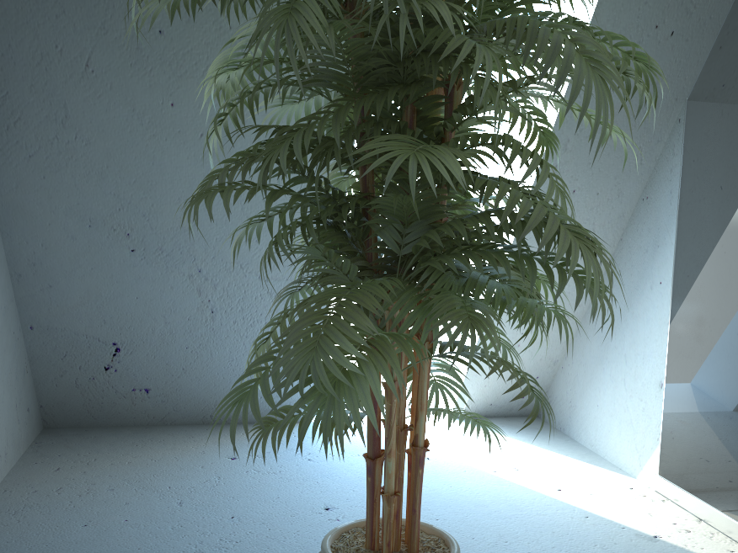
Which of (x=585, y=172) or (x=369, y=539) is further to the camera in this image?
(x=585, y=172)

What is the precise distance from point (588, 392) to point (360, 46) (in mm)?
2211

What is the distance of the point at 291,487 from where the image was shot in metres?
2.54

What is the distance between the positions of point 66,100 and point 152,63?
0.28 metres

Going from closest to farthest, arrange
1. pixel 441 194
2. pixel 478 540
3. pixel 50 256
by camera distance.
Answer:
pixel 441 194 → pixel 478 540 → pixel 50 256

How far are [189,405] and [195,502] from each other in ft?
2.77

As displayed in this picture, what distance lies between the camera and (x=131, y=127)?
7.54 ft

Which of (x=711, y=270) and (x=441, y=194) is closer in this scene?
(x=441, y=194)

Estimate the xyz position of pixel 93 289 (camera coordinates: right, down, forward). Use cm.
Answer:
(-98, 5, 270)

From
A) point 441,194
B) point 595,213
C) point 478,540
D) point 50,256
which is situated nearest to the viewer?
point 441,194

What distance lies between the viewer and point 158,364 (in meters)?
3.00

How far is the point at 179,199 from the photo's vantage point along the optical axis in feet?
8.17

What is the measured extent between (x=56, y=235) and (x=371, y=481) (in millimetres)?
1561

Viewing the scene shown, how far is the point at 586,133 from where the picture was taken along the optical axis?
2.54 meters

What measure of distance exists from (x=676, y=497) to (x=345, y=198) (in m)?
1.76

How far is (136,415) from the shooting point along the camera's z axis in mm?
3180

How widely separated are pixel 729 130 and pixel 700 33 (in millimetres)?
329

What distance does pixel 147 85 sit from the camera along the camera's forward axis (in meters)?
2.22

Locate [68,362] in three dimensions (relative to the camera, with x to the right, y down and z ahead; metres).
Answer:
(-1.16, 0.33, 2.92)

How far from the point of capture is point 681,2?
2.27m

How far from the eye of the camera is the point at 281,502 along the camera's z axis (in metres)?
2.41

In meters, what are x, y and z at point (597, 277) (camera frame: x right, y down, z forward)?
(0.32, 0.00, 1.04)

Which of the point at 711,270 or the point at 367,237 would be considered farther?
the point at 711,270
